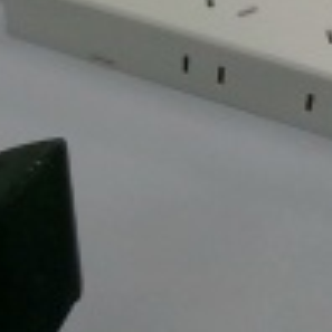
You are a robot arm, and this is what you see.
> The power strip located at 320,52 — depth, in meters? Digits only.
0.23
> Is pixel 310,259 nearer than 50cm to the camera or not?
Yes.
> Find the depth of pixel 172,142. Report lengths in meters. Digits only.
0.24
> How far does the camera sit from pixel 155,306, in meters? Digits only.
0.20
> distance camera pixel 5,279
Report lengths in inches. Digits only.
3
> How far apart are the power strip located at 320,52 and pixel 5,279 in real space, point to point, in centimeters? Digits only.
17
